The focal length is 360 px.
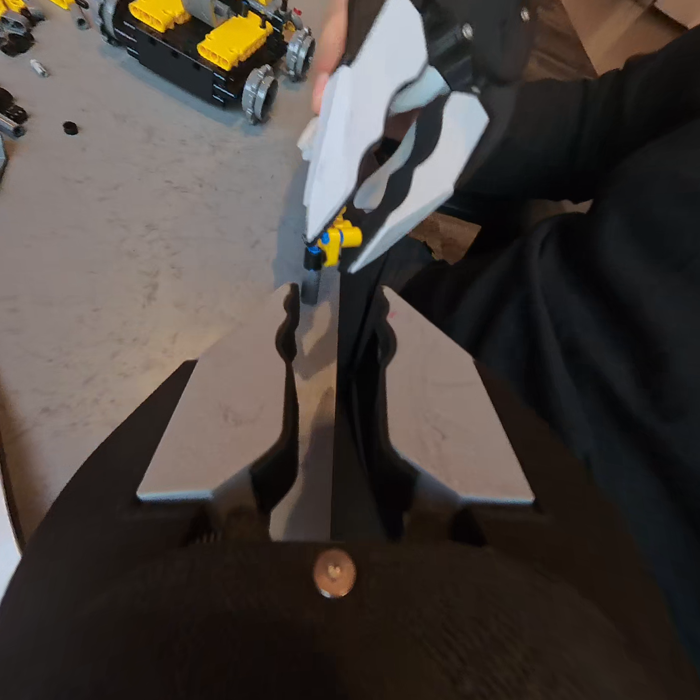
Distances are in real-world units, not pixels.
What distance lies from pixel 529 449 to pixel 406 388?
0.090 ft

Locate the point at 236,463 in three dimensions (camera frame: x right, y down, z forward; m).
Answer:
(-0.022, 0.021, 0.070)

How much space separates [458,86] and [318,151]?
0.085 m

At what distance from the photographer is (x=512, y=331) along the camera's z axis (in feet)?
0.737

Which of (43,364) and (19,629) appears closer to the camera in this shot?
(19,629)

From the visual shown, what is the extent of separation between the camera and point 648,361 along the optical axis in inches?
7.03

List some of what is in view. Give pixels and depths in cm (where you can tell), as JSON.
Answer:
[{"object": "short dark grey pin", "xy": [310, 288]}, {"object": "grey table", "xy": [142, 265], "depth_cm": 19.5}]

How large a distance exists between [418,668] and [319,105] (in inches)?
7.50

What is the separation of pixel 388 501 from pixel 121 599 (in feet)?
0.160

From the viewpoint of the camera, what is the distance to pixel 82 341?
171mm

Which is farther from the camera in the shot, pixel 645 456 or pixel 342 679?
pixel 645 456

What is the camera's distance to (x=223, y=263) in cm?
21.4

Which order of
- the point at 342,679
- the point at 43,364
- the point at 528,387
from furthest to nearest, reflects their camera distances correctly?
the point at 528,387, the point at 43,364, the point at 342,679

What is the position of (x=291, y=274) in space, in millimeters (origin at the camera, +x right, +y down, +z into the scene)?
(-38, -52, 230)

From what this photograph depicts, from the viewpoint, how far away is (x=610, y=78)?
29.2 cm

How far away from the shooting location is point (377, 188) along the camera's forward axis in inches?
7.07

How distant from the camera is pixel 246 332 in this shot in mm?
103

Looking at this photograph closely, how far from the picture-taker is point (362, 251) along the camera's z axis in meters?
0.144
